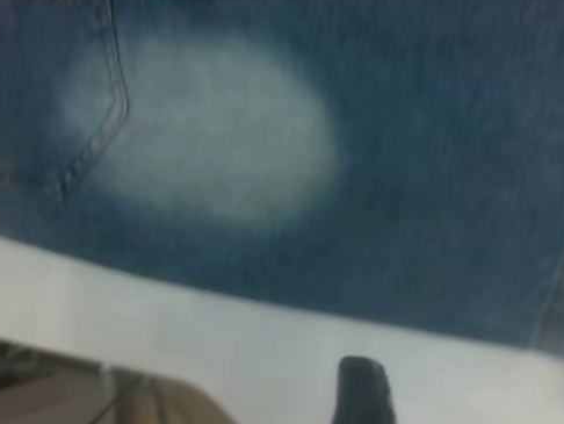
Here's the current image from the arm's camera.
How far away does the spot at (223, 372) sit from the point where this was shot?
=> I'd say 34.6 cm.
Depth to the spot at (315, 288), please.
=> I'd estimate 32.3 cm.
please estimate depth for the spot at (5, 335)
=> The spot at (5, 335) sits about 40.4 cm away.
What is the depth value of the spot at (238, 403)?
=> Looks like 34.3 cm.
